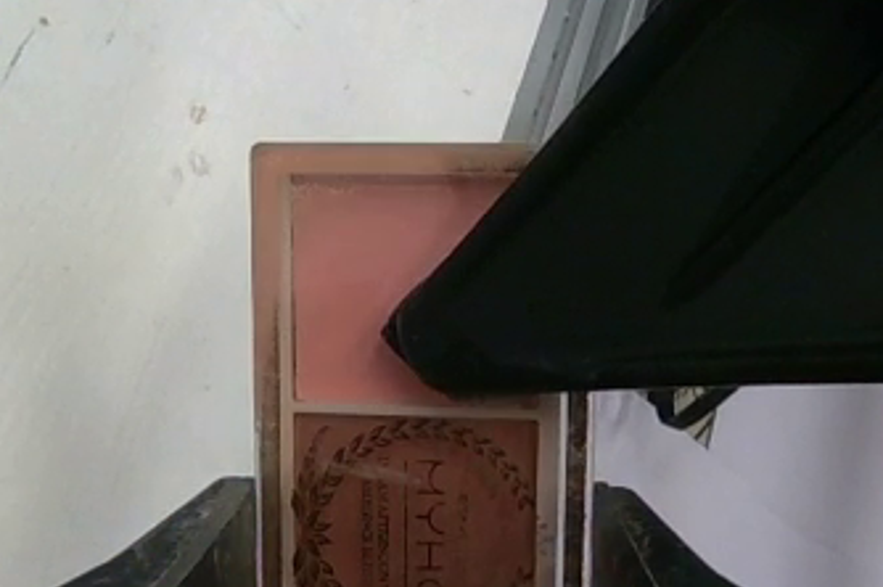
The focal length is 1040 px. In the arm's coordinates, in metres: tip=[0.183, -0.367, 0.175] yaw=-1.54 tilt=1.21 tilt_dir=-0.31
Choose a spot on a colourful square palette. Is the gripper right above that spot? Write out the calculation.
Colourful square palette: pixel (421, 514)
Spot straight below the gripper: (426, 510)
Offset right in the image ≈ -0.005 m
Offset up in the image ≈ -0.001 m
Image right, in the arm's axes = (cos(yaw), sin(yaw)) = (cos(-1.54), sin(-1.54)) = (0.031, -1.000)
Image up, in the arm's axes = (-sin(yaw), cos(yaw)) = (1.000, 0.031)
Move = offset right × image right + offset up × image up = -0.005 × (0.031, -1.000) + (-0.001) × (1.000, 0.031) = (-0.001, 0.005) m
Target = tip + move = (0.183, -0.367) + (-0.001, 0.005) = (0.182, -0.362) m
Distance to move = √((-0.001)² + 0.005²) = 0.005 m
Lined up (within 0.02 m)? 0.005 < 0.02, so yes
